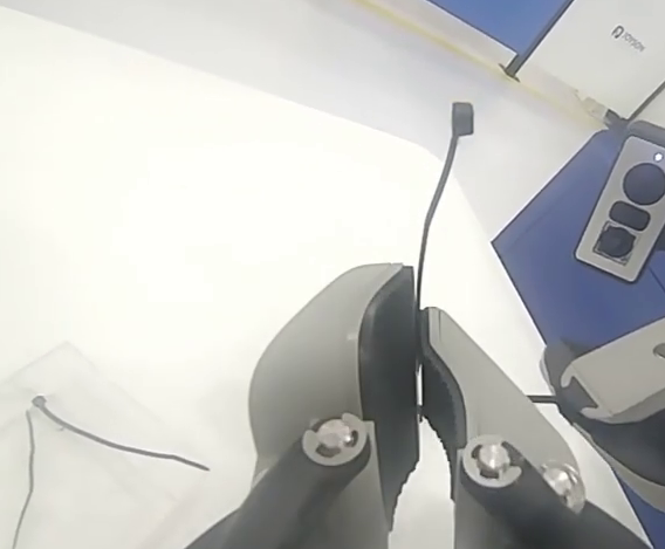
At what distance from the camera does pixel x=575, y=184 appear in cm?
around 65.4 cm
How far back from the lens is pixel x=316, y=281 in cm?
around 45.7 cm
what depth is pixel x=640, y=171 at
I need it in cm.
around 22.0 cm
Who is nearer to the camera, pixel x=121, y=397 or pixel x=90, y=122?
pixel x=121, y=397
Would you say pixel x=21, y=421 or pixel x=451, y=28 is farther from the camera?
pixel x=451, y=28
